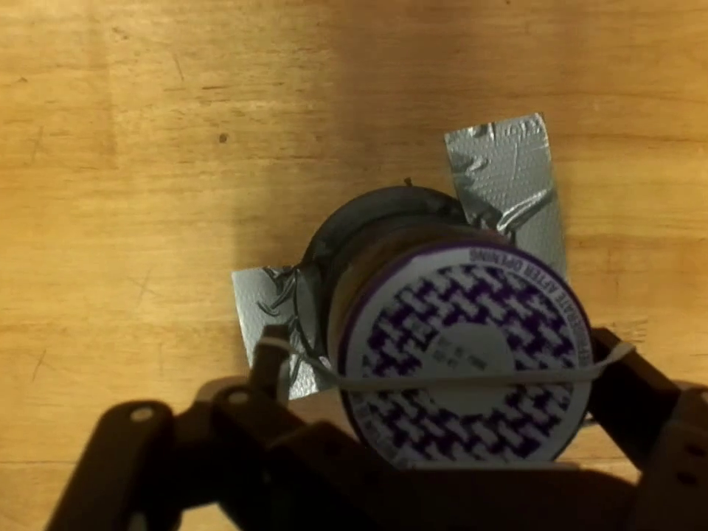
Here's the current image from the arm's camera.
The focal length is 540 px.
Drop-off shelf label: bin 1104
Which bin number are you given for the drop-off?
The drop-off is bin 1104.
Please verify whether the lens is less than 8 cm from the lid seen at (470, 343).
no
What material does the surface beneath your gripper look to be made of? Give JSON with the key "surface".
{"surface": "wood"}
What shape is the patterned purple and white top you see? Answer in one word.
Round
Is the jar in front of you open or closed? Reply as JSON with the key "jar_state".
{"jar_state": "closed"}
